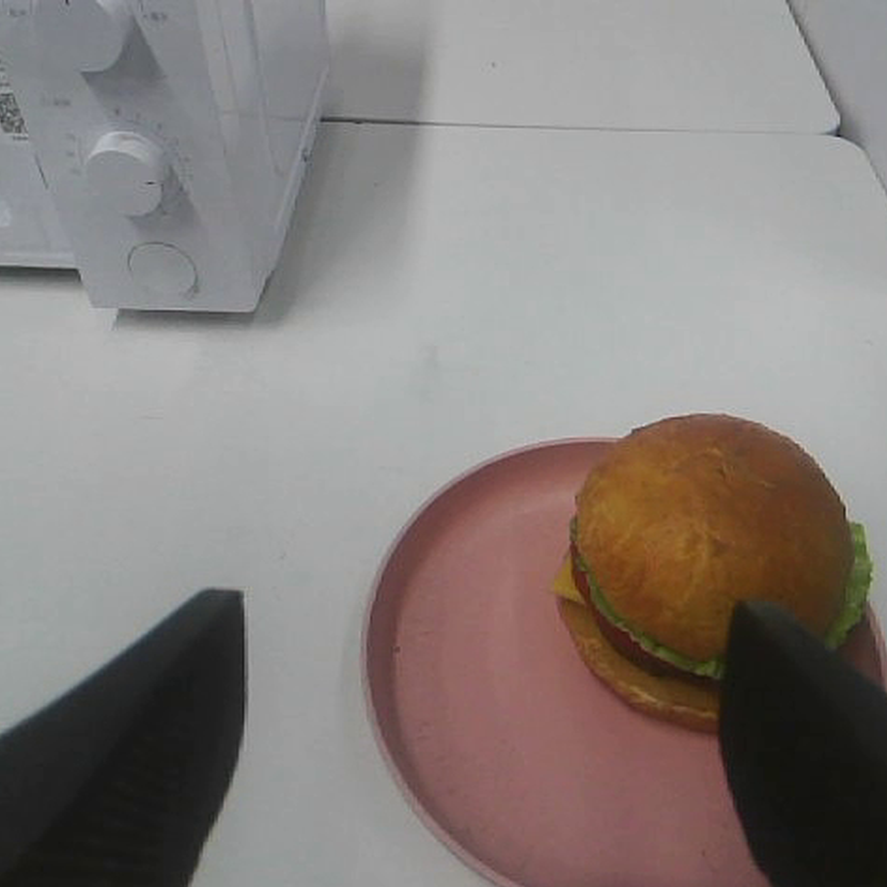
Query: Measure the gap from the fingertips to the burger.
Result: 8.3 in
